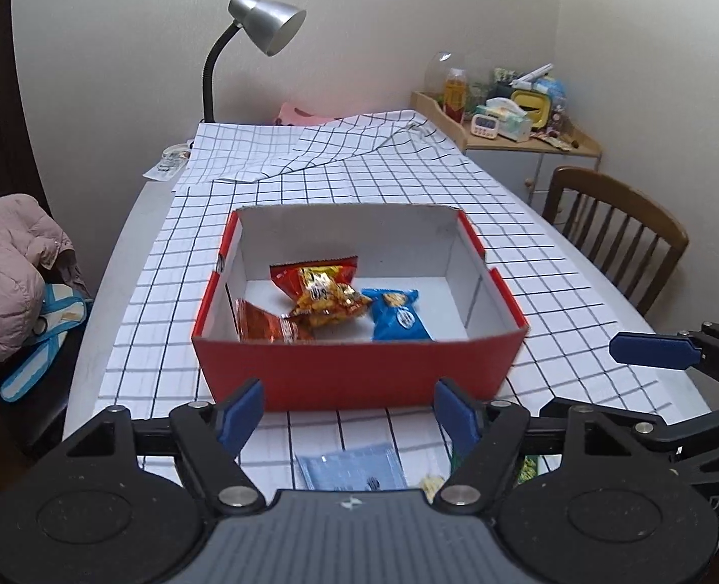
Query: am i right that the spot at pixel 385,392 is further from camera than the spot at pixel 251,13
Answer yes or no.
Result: No
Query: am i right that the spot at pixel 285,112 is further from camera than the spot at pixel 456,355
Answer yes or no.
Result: Yes
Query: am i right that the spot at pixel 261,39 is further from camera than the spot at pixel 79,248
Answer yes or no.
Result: No
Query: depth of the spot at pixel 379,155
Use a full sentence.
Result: Along the camera's viewing axis, the spot at pixel 379,155 is 34.5 in out.
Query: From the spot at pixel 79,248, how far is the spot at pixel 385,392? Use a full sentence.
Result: Between the spot at pixel 79,248 and the spot at pixel 385,392, the distance is 50.4 in.
